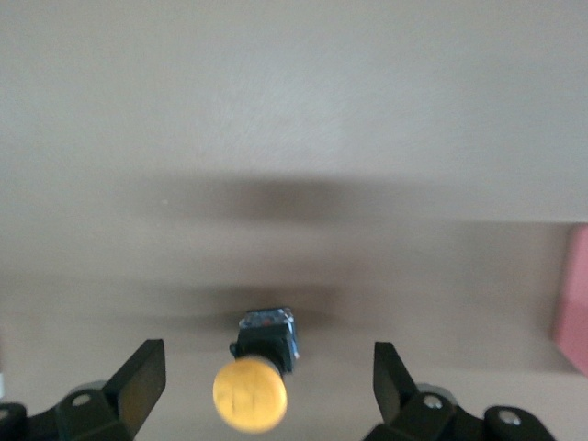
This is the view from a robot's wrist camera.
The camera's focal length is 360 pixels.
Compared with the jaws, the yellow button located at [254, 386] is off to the left.
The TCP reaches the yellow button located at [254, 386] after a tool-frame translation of 1.0 cm left, 2.3 cm down and 0.9 cm forward.
